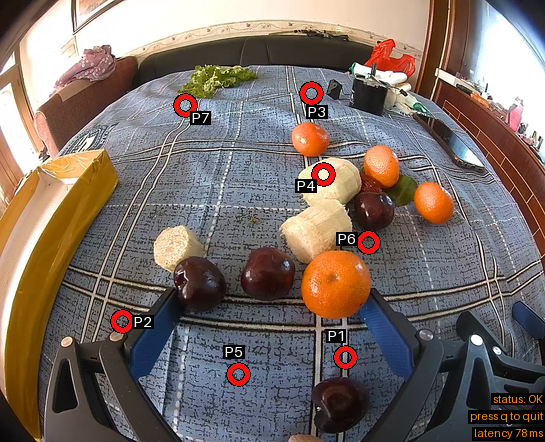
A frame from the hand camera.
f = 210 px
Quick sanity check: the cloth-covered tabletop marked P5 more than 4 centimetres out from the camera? Yes.
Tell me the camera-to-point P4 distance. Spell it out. Thirteen centimetres.
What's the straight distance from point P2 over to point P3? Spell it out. Forty centimetres.
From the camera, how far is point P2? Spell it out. Ten centimetres.
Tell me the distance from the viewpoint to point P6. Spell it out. Thirteen centimetres.
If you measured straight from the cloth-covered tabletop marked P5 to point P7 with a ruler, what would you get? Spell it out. Thirty-five centimetres.
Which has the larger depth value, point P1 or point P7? Point P7.
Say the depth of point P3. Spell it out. Thirty-one centimetres.
